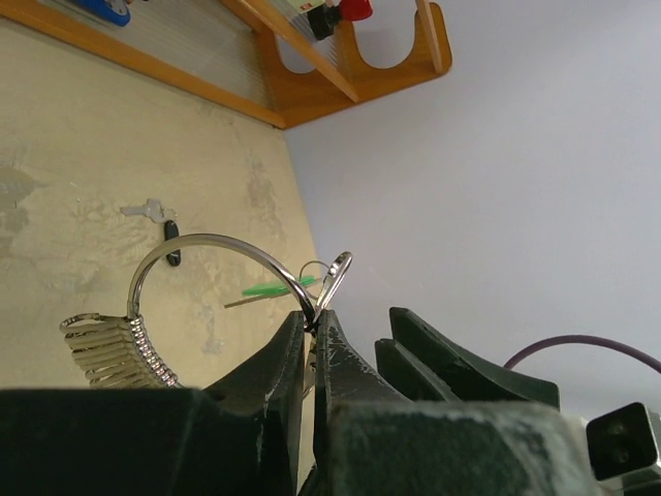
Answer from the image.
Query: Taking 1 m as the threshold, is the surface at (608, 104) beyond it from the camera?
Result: no
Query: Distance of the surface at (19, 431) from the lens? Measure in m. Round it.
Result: 0.03 m
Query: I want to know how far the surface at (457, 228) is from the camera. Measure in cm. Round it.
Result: 71 cm
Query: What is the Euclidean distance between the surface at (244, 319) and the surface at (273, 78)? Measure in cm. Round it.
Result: 43 cm
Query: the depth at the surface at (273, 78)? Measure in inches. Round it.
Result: 27 in
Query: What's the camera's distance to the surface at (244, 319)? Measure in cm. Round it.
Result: 51 cm
